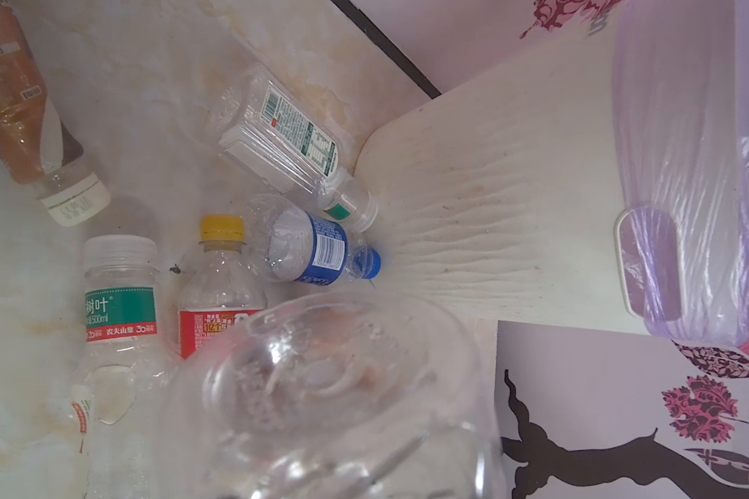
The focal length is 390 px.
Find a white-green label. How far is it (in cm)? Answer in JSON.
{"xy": [282, 116], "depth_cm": 28.3}
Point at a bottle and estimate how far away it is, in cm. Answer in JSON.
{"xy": [220, 297], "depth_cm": 25.8}
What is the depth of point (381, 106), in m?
0.461
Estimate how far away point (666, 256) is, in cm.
24.2
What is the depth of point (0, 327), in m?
0.217
